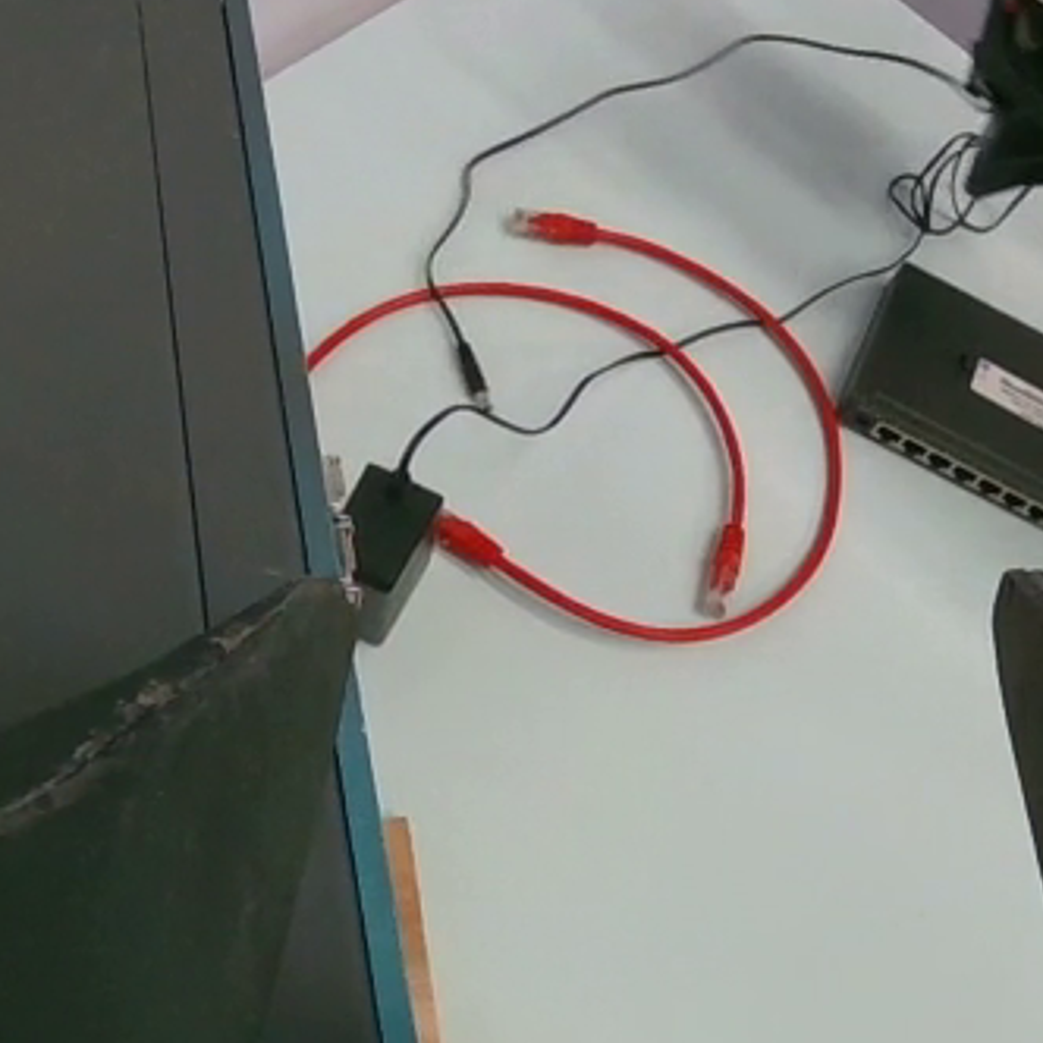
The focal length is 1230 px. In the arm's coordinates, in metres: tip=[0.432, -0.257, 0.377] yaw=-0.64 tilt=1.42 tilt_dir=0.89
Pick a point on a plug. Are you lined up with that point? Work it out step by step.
Plug: at (391, 507)
Where the gripper would land if lowered vertically: (431, 988)
Gap right in the image ≈ -0.036 m
Gap up in the image ≈ 0.159 m
Image right, in the arm's axes = (cos(yaw), sin(yaw)) = (cos(-0.64), sin(-0.64)) = (0.802, -0.597)
Image up, in the arm's axes = (-sin(yaw), cos(yaw)) = (0.597, 0.802)
Move = gap right · image right + gap up · image up = -0.036 · (0.802, -0.597) + 0.159 · (0.597, 0.802) = (0.066, 0.149) m
Goal = tip + move = (0.432, -0.257) + (0.066, 0.149) = (0.498, -0.108) m
Length of the move = √(0.066² + 0.149²) = 0.163 m
Lined up (within 0.02 m)? 0.163 ≥ 0.02, so no
